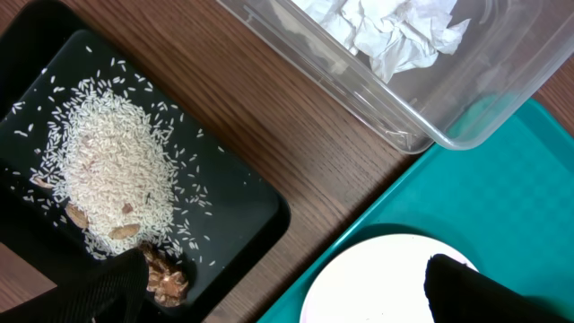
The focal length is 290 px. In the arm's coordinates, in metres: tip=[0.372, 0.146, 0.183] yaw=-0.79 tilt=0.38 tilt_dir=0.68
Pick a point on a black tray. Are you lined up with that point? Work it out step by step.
Black tray: pixel (47, 39)
Spot straight below the gripper: (279, 181)
Offset right in the image ≈ -0.203 m
Offset up in the image ≈ 0.126 m
Image right, in the arm's axes = (cos(yaw), sin(yaw)) = (cos(-0.79), sin(-0.79)) = (0.704, -0.710)
Image up, in the arm's axes = (-sin(yaw), cos(yaw)) = (0.710, 0.704)
Move = offset right × image right + offset up × image up = -0.203 × (0.704, -0.710) + 0.126 × (0.710, 0.704) = (-0.053, 0.233) m
Goal = tip + move = (0.372, 0.146) + (-0.053, 0.233) = (0.319, 0.379) m
Length of the move = √((-0.053)² + 0.233²) = 0.239 m
Lined up (within 0.02 m)? 0.239 ≥ 0.02, so no
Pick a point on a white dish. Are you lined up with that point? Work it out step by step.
White dish: pixel (368, 287)
Spot straight below the gripper: (279, 181)
Offset right in the image ≈ 0.090 m
Offset up in the image ≈ -0.106 m
Image right, in the arm's axes = (cos(yaw), sin(yaw)) = (cos(-0.79), sin(-0.79)) = (0.704, -0.710)
Image up, in the arm's axes = (-sin(yaw), cos(yaw)) = (0.710, 0.704)
Move = offset right × image right + offset up × image up = 0.090 × (0.704, -0.710) + (-0.106) × (0.710, 0.704) = (-0.012, -0.139) m
Goal = tip + move = (0.372, 0.146) + (-0.012, -0.139) = (0.360, 0.007) m
Length of the move = √((-0.012)² + (-0.139)²) = 0.140 m
Lined up (within 0.02 m)? 0.140 ≥ 0.02, so no
